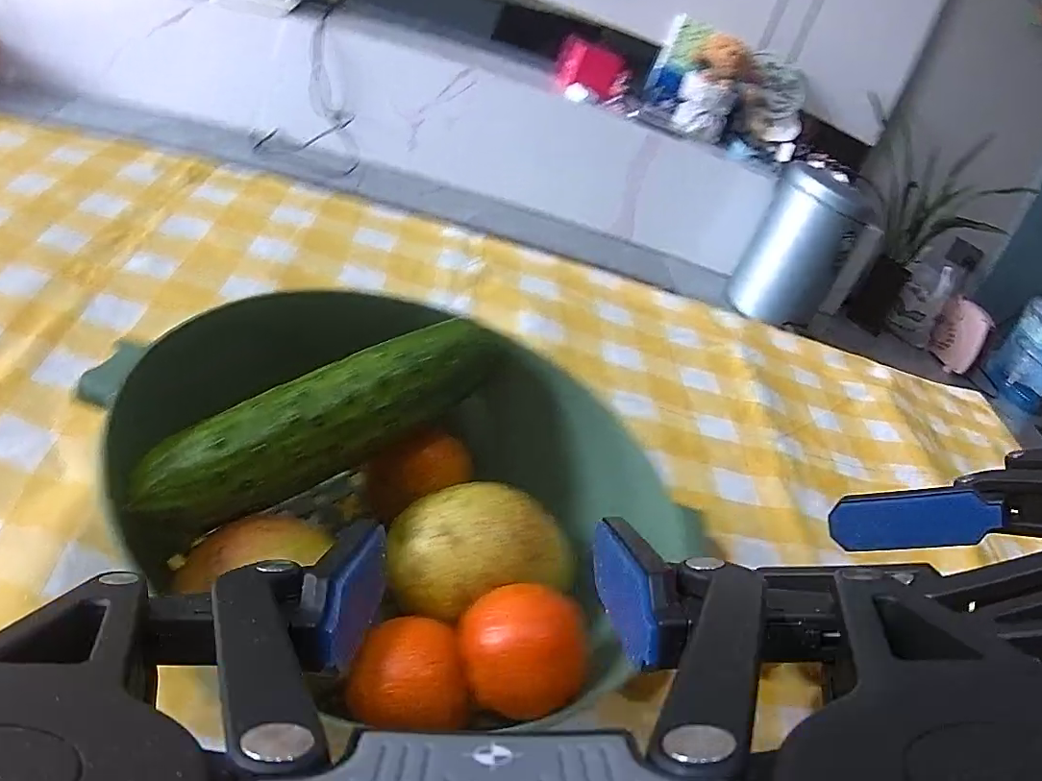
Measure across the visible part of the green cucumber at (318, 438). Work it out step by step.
True span ≈ 3.6 cm
Opposite edges: (292, 381), (336, 474)
Span in the image = √((336 - 292)² + (474 - 381)²) = 103 px
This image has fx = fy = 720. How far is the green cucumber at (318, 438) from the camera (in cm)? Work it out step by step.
Depth = focal length · true span / span in the image = 720 · 3.6 / 103 = 25.2 cm
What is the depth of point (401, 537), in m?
0.25
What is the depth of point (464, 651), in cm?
20.7
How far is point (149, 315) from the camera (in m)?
0.37
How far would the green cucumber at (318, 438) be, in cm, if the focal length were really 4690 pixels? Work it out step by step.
Depth = focal length · true span / span in the image = 4690 · 3.6 / 103 = 163.9 cm
